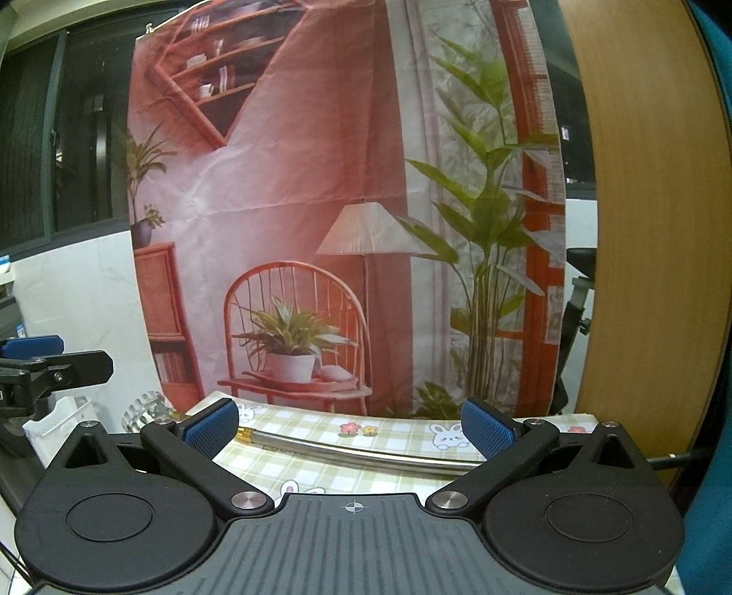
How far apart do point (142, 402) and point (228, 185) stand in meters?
0.626

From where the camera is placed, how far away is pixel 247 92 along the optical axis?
0.724 m

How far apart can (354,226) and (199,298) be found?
48.9cm

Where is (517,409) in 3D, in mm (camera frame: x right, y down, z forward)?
(439, 235, 813)

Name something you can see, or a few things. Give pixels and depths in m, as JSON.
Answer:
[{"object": "glossy metal tube", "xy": [366, 456], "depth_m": 0.547}]

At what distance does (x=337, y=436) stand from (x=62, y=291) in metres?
1.392

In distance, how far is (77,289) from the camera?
115.2 cm

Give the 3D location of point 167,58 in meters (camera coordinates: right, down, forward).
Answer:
(-0.582, -0.826, 0.724)

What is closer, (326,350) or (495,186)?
(495,186)

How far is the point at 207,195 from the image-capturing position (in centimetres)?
82.8

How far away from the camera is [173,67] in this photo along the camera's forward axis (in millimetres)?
731

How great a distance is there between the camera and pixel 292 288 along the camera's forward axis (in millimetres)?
858

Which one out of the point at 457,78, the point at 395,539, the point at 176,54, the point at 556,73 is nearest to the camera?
the point at 395,539

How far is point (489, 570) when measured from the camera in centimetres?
3.9

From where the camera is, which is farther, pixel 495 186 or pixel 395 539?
pixel 495 186

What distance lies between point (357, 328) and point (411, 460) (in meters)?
0.404

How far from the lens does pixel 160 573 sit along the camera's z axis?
0.113ft

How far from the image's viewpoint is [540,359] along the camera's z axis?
77.2 cm
